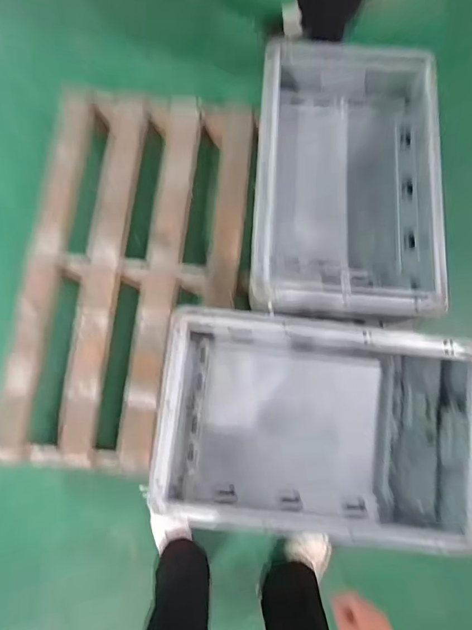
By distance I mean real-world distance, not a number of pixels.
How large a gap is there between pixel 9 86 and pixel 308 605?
1664mm

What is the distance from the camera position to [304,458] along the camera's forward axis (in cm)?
85.0

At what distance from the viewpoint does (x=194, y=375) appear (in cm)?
85.6

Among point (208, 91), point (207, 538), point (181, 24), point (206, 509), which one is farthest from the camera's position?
point (181, 24)

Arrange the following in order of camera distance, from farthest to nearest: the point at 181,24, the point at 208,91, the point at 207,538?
the point at 181,24
the point at 208,91
the point at 207,538

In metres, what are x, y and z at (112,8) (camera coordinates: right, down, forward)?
(-0.452, -1.122, 1.344)

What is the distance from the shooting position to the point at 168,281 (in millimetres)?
932

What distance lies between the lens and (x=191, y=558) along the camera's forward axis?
825 millimetres

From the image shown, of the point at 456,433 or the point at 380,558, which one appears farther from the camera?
the point at 380,558

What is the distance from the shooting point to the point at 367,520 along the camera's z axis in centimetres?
82.4

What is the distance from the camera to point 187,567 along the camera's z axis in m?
0.807

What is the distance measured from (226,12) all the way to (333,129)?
678 millimetres

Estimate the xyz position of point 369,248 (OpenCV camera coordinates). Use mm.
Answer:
(360, -178, 988)

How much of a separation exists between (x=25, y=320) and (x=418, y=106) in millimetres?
1148

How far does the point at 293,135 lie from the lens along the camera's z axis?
0.982 metres

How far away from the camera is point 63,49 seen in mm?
1256

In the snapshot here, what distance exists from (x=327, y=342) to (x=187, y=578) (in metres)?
0.594

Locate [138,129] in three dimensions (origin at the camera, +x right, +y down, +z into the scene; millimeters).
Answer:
(-258, -489, 971)

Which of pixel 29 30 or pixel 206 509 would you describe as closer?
pixel 206 509

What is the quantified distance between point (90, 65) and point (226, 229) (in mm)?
828

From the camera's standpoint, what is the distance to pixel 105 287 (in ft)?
3.003

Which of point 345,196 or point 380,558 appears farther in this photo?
point 380,558

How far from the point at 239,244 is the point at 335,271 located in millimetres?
251
